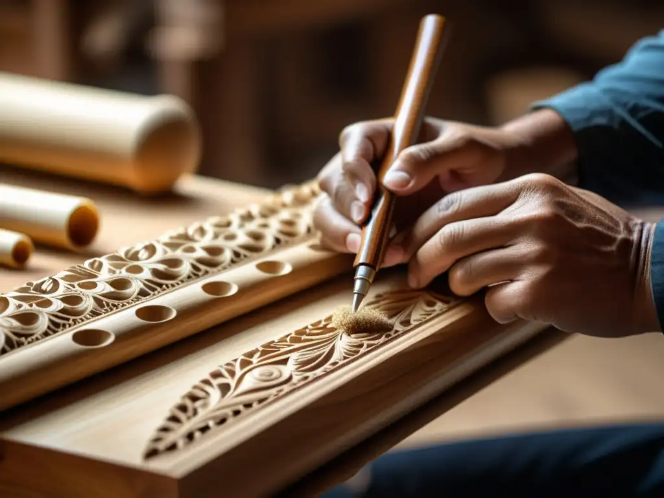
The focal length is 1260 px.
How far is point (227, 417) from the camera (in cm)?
51.5
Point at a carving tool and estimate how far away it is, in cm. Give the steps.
Position in the image: (394, 147)
Endpoints: (355, 310), (436, 16)
Apparent size = √((436 − 355)² + (310 − 16)²) = 305 px
Actual size ≈ 16.5 cm
Distance from the camera = focal length × actual size / apparent size = 1260 × 16.5 / 305 = 68.2 cm
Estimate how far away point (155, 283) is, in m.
0.609
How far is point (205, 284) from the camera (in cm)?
61.1
